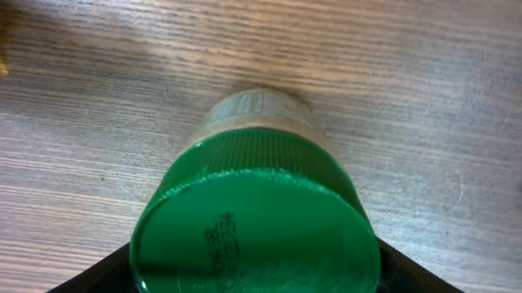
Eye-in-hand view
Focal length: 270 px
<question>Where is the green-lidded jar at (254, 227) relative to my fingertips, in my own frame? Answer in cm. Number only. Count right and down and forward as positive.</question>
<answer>0, -3, -2</answer>
